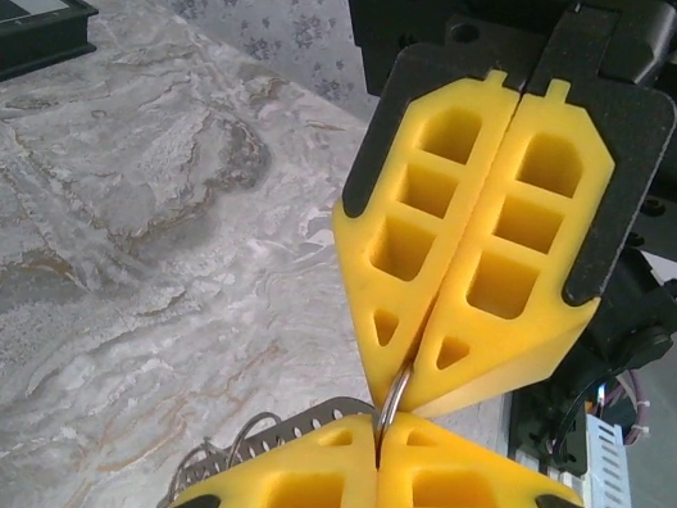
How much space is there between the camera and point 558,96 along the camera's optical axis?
88mm

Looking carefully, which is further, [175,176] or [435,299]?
[175,176]

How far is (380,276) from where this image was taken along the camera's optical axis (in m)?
0.092

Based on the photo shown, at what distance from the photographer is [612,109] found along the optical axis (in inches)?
3.32

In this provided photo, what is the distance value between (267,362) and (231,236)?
120 mm

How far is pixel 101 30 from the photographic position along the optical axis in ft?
1.831

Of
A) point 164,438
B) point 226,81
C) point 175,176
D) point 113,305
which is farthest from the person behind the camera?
point 226,81

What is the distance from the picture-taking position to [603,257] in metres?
0.081

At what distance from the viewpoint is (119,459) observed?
290 mm

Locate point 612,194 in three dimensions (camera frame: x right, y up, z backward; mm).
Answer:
(46, 10, -82)

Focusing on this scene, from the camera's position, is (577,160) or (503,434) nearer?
(577,160)

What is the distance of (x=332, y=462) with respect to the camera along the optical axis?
2.84 inches

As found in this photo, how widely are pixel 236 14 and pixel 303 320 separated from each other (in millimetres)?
501

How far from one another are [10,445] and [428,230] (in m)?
0.287

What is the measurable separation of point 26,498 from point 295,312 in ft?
0.670

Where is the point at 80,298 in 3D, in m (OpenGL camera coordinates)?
(-0.173, -0.030, -0.346)

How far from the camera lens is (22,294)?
13.11 inches

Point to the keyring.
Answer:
[394,403]
